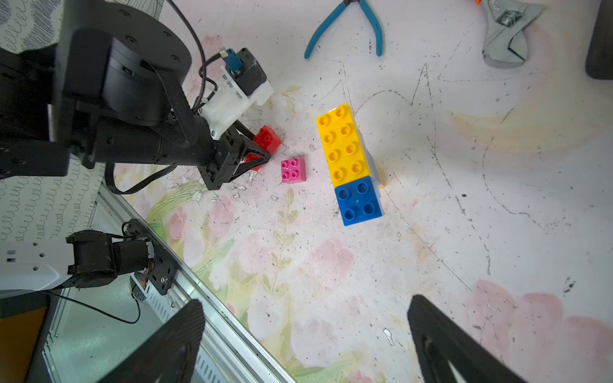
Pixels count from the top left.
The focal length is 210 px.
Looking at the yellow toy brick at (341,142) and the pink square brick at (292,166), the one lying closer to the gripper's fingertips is the yellow toy brick.
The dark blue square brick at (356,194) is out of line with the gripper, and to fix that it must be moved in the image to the left.
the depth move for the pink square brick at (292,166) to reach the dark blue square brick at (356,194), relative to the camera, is closer
